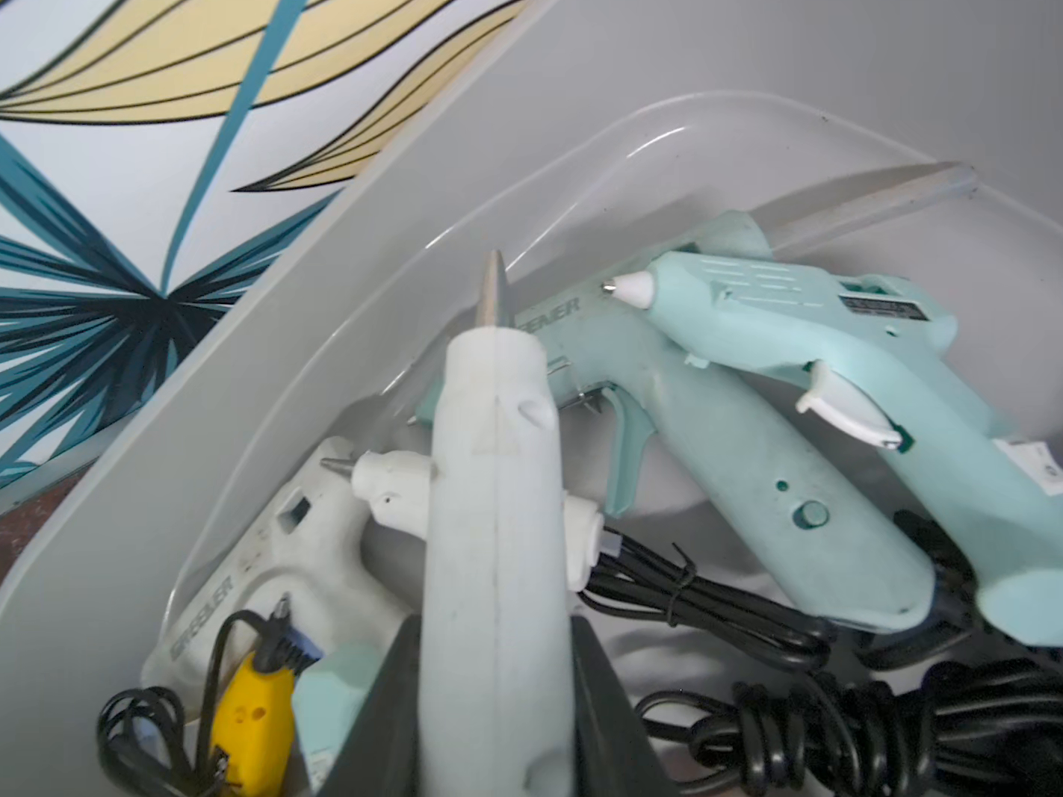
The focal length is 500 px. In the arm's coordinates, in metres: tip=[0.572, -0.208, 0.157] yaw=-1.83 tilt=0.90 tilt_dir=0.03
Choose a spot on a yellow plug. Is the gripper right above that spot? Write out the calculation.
Yellow plug: pixel (249, 720)
Spot straight below the gripper: (592, 600)
Gap right in the picture ~ -0.142 m
Gap up in the picture ~ -0.044 m
Picture right, in the arm's axes = (cos(yaw), sin(yaw)) = (cos(-1.83), sin(-1.83)) = (-0.256, -0.967)
Picture up, in the arm's axes = (-sin(yaw), cos(yaw)) = (0.967, -0.256)
Move = gap right * picture right + gap up * picture up = -0.142 * (-0.256, -0.967) + (-0.044) * (0.967, -0.256) = (-0.006, 0.149) m
New position = tip + move = (0.572, -0.208) + (-0.006, 0.149) = (0.566, -0.059) m
Length of the move = sqrt((-0.006)**2 + 0.149**2) = 0.149 m
Lined up (within 0.02 m)? 0.149 >= 0.02, so no
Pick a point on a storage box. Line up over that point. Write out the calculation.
Storage box: pixel (475, 139)
Spot straight below the gripper: (592, 600)
Gap right in the picture ~ -0.028 m
Gap up in the picture ~ 0.172 m
Picture right, in the arm's axes = (cos(yaw), sin(yaw)) = (cos(-1.83), sin(-1.83)) = (-0.256, -0.967)
Picture up, in the arm's axes = (-sin(yaw), cos(yaw)) = (0.967, -0.256)
Move = gap right * picture right + gap up * picture up = -0.028 * (-0.256, -0.967) + 0.172 * (0.967, -0.256) = (0.173, -0.017) m
New position = tip + move = (0.572, -0.208) + (0.173, -0.017) = (0.745, -0.225) m
Length of the move = sqrt(0.173**2 + (-0.017)**2) = 0.174 m
Lined up before the move (within 0.02 m)? 0.174 >= 0.02, so no
